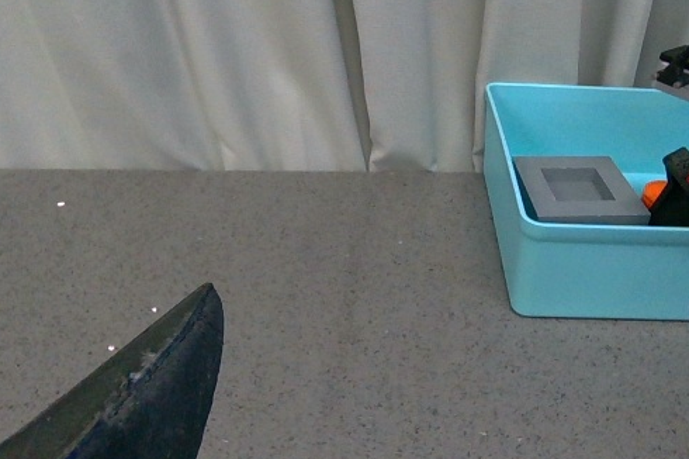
Along where the gripper points, the separation between its tips and the square-recess gray cube seen at <568, 189> is 0.334 meters.
The side offset from the fingertips to the blue box seen at <564, 269> works out to 0.114 meters to the right.
Measured left/right from the fingertips, the square-recess gray cube seen at <568, 189> sits 0.136 meters to the right.
